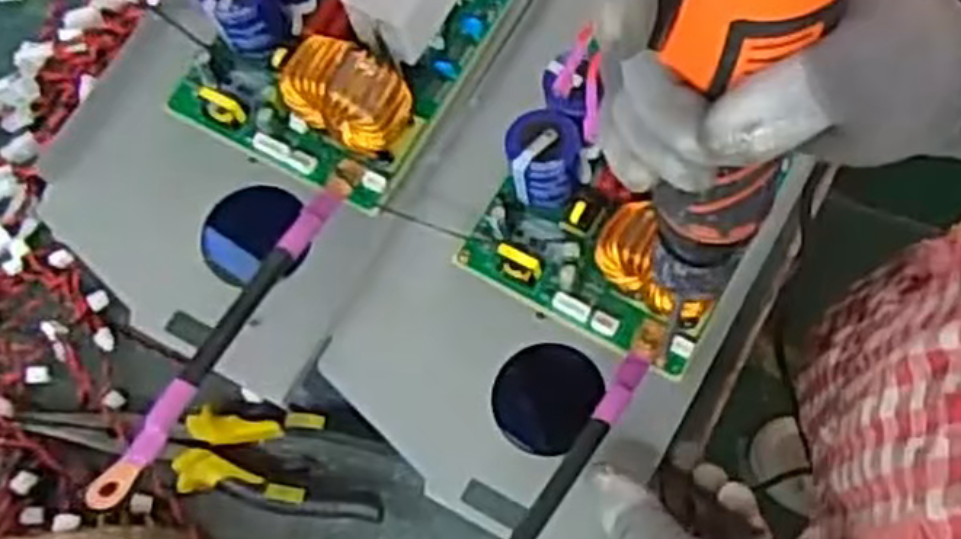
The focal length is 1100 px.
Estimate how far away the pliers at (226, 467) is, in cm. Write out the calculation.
Edge pixels: (47, 439), (371, 486)
True size parallel to the image plane ≈ 17.2 cm
Size in the image = √((371 − 47)² + (486 − 439)²) = 327 px
Depth = focal length × true size / size in the image = 1100 × 17.2 / 327 = 57.9 cm
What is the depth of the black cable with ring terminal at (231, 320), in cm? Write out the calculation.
Edge pixels: (358, 163), (94, 510)
True size parallel to the image plane ≈ 19.7 cm
Size in the image = √((358 − 94)² + (510 − 163)²) = 436 px
Depth = focal length × true size / size in the image = 1100 × 19.7 / 436 = 49.7 cm
